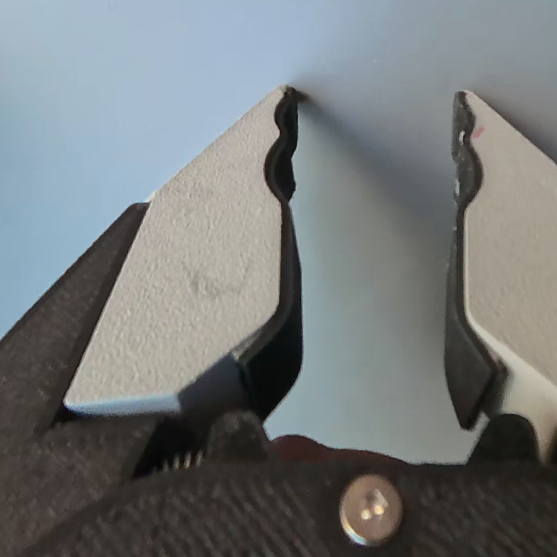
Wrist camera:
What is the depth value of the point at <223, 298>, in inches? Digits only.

3.2

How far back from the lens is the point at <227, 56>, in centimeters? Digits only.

14.6

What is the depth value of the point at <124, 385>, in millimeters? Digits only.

75

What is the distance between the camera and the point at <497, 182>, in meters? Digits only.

0.090

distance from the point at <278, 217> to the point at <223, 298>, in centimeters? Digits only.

1.8

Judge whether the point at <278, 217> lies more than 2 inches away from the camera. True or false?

true

